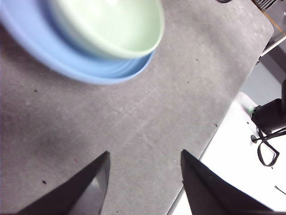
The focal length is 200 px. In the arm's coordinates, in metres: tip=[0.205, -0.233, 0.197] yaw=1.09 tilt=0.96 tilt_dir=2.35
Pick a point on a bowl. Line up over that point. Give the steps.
Bowl: pixel (111, 24)
Where the gripper would land: (93, 196)
Error right in the picture ~ -0.014 m (as if seen from straight overhead; perspective puts the point's pixel right of the landing spot)
Error up in the picture ~ 0.251 m
Picture right, in the arm's axes = (cos(yaw), sin(yaw)) = (cos(1.09), sin(1.09)) = (0.462, 0.887)
Picture up, in the arm's axes = (-sin(yaw), cos(yaw)) = (-0.887, 0.462)
Move = error right * picture right + error up * picture up = -0.014 * (0.462, 0.887) + 0.251 * (-0.887, 0.462) = (-0.229, 0.104) m
Target = tip + move = (0.205, -0.233) + (-0.229, 0.104) = (-0.024, -0.129) m
Length of the move = sqrt((-0.229)**2 + 0.104**2) = 0.252 m
Lined up to begin with (within 0.02 m)? 0.252 >= 0.02, so no
